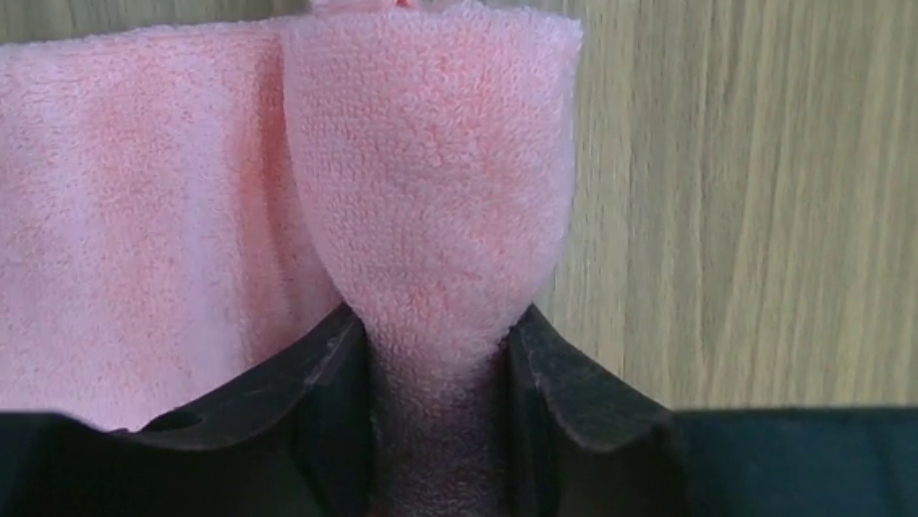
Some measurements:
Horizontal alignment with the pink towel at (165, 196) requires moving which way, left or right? left
